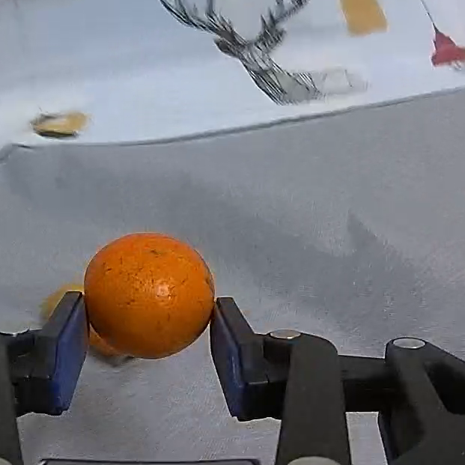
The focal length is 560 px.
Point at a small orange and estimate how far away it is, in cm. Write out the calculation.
Pixel: (149, 287)
Edge pixels: (85, 295), (213, 295)
Span in the image = 213 − 85 = 128 px
Physical span ≈ 3.1 cm
Distance from the camera = focal length × physical span / span in the image = 560 × 3.1 / 128 = 13.6 cm
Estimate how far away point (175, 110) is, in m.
0.48
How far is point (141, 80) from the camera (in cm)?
52.4
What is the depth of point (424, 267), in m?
0.27
